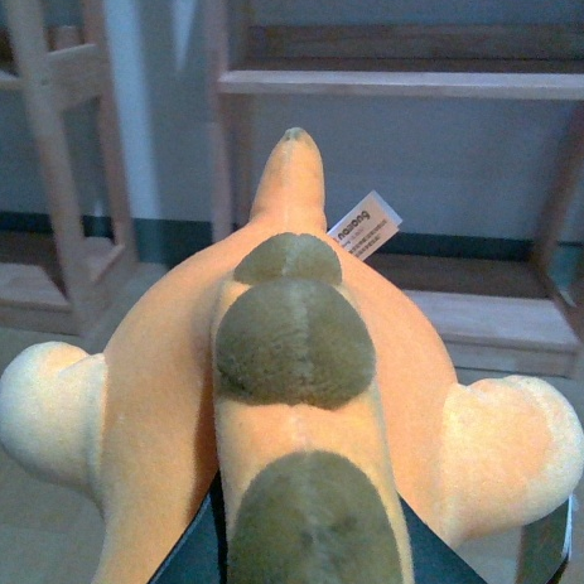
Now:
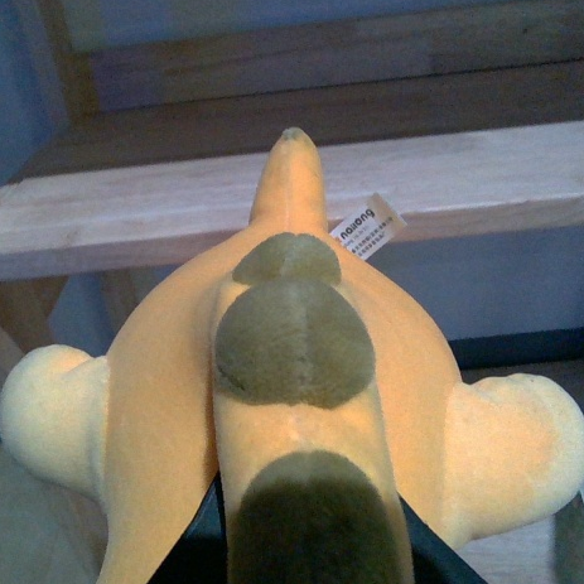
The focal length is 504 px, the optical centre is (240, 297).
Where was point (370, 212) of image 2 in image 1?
moved
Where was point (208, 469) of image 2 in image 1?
moved
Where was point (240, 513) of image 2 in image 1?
on the gripper
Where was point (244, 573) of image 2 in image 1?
on the gripper
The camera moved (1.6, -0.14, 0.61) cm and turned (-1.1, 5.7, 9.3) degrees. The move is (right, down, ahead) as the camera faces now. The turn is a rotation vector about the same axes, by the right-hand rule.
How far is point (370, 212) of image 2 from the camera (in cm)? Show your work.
Same point in image 1: it moved, so can't triangulate
Depth ≈ 23.6 cm
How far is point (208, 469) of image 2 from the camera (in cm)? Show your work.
Same point in image 1: it moved, so can't triangulate
Depth ≈ 10.2 cm
